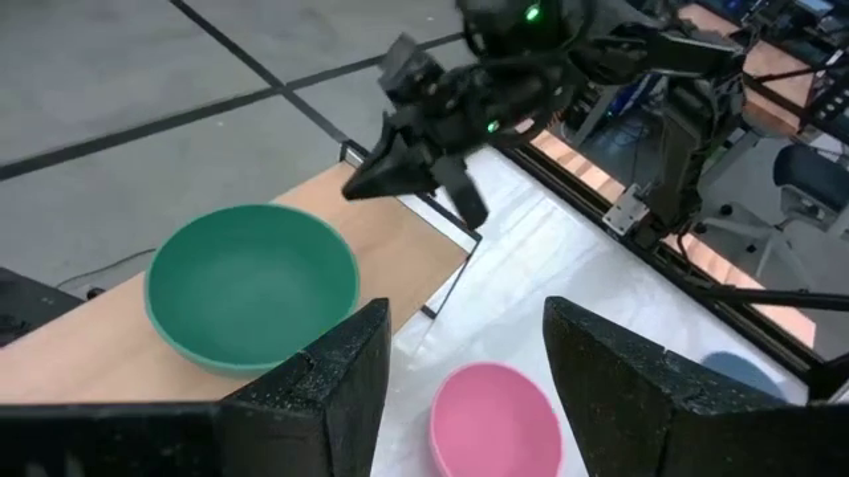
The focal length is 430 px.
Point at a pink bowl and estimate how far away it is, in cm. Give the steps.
Location: (494, 419)
Opposite edges: (431, 420), (556, 420)
Apparent size = 556 − 431 = 125 px
Actual size ≈ 14.3 cm
Depth = focal length × actual size ÷ apparent size = 430 × 14.3 ÷ 125 = 49.2 cm
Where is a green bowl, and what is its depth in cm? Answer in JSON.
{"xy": [252, 282], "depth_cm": 35.2}
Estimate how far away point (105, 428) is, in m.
0.035
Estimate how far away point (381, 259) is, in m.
0.446
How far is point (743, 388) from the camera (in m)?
0.062
